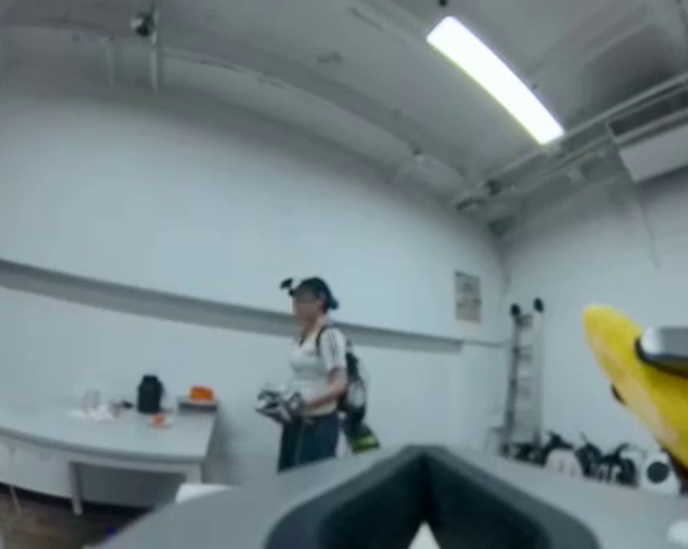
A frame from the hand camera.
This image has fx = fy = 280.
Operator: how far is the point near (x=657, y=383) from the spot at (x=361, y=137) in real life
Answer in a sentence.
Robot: The distance is about 2.78 m.
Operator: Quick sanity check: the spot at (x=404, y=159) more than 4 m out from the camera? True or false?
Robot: false
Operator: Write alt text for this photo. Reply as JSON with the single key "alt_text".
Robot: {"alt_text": "A person wearing a cap and a backpack stands in a white-walled room, with a table to one side and a ladder against the wall."}
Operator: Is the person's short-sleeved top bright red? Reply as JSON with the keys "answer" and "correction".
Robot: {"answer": "no", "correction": "The short-sleeved top is white or a pale off-white, not bright red."}
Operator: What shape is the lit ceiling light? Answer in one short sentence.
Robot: It is a long, narrow rectangle.
